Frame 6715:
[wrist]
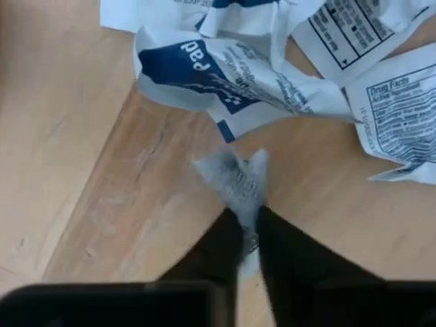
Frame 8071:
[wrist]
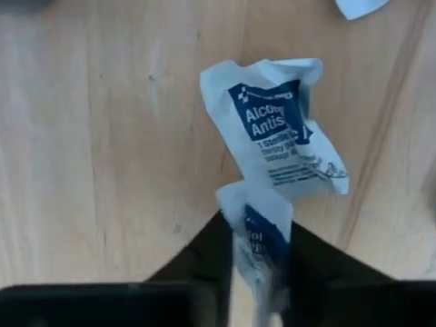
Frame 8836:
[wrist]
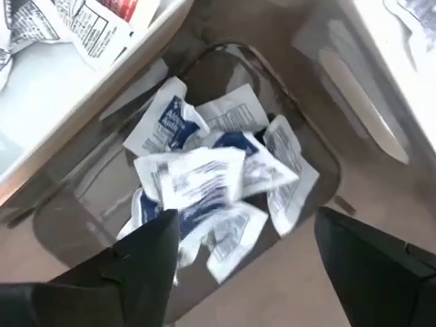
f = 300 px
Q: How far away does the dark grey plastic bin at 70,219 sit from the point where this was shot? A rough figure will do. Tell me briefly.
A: Estimated at 18 cm.
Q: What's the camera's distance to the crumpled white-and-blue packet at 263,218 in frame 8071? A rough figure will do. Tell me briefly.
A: Around 8 cm.
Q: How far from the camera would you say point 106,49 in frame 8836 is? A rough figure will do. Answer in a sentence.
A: Point 106,49 in frame 8836 sits about 15 cm away.
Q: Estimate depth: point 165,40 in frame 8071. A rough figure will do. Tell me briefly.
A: Somewhere near 8 cm.
